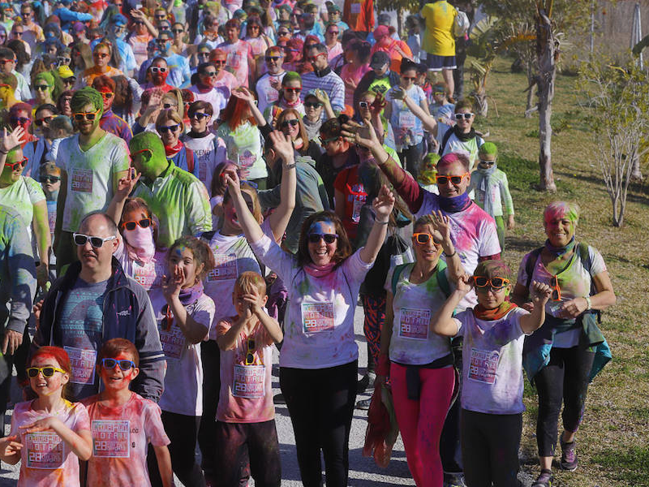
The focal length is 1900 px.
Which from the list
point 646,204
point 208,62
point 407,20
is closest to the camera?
point 208,62

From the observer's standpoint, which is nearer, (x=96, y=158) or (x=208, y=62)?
(x=96, y=158)

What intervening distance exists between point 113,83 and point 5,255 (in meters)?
8.38

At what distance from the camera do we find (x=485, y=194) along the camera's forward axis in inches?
775

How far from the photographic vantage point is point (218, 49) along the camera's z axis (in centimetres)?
2591

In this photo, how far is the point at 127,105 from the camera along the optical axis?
2134 centimetres

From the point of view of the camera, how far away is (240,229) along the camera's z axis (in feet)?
40.9

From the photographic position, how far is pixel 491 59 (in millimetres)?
47219

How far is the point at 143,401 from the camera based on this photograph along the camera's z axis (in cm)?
939

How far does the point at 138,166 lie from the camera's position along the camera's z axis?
545 inches

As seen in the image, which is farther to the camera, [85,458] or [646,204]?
[646,204]

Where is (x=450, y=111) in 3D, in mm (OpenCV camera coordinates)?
(1770, -1850, 26734)

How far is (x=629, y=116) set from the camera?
30.0 m

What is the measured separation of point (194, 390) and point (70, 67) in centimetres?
1676

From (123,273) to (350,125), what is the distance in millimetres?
2949

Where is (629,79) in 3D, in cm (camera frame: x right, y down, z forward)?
(478, -258, 2992)

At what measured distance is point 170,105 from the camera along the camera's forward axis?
18.9 meters

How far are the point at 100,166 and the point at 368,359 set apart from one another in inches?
122

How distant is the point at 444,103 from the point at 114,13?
9.67 meters

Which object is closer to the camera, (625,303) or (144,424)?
(144,424)

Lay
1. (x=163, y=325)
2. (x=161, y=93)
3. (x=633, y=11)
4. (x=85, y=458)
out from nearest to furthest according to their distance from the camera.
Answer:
(x=85, y=458), (x=163, y=325), (x=161, y=93), (x=633, y=11)

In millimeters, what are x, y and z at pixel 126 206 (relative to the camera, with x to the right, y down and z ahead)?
(-1287, -239, 12359)

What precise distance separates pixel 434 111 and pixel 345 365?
55.4 feet
